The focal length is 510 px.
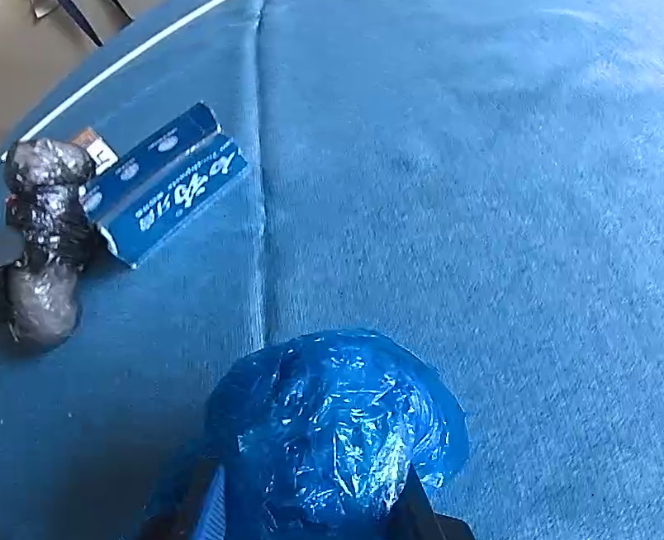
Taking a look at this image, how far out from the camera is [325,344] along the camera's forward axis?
123 mm

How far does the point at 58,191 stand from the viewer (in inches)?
9.56

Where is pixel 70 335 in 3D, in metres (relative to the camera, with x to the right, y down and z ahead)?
(-0.148, 0.034, 0.260)

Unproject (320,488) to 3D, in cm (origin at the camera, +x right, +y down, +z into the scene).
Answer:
(-0.2, 4.5, 9.9)

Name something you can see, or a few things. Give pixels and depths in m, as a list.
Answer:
- blue box (168, 191): 0.251 m
- blue plastic bag (333, 434): 0.105 m

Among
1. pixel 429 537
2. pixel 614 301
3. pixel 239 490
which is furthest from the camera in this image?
pixel 614 301

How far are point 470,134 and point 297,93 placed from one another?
129 millimetres

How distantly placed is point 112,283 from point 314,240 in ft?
0.41

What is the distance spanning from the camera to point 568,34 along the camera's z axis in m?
0.28

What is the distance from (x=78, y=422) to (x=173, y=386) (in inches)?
2.38

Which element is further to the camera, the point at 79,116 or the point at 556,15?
the point at 79,116

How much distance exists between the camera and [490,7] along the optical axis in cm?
32.6

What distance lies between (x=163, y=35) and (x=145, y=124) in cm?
20.6

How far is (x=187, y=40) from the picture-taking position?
476 millimetres

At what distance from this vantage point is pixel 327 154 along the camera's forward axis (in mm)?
274

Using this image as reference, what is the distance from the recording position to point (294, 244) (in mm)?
242

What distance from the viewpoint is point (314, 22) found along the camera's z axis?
0.39 m

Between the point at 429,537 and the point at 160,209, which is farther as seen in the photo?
the point at 160,209
